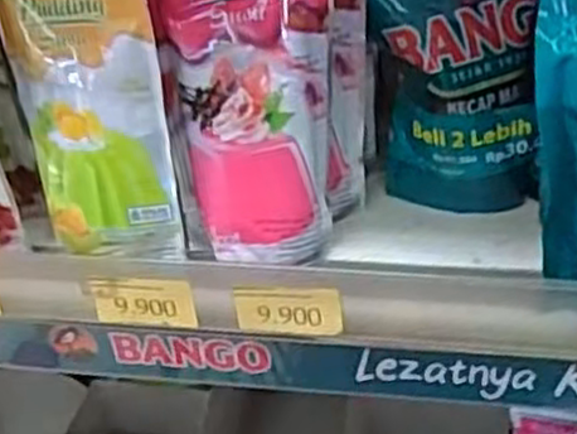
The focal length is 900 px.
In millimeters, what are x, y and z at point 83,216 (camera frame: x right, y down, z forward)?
(-105, 0, 468)

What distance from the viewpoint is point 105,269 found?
1.458 feet

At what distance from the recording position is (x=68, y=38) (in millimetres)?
438

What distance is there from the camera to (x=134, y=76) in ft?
1.42

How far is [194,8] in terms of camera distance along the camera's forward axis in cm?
43.1

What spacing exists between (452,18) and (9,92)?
23.5cm

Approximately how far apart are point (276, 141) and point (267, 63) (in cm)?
3.7

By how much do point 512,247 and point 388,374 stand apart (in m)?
0.09

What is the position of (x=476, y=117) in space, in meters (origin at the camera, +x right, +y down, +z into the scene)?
(0.095, -0.050, 0.454)

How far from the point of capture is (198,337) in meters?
0.45

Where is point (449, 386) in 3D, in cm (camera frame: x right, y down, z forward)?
(7.8, 8.3, 43.3)

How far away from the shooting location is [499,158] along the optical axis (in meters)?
0.47

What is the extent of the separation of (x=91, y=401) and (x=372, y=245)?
0.970 ft

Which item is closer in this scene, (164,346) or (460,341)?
(460,341)

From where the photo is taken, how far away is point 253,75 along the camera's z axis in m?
0.43

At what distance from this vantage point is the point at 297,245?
1.514ft

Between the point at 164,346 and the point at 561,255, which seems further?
the point at 164,346

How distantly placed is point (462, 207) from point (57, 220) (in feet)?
0.71

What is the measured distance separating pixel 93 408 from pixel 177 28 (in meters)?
0.34

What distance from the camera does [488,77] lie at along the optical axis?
445mm
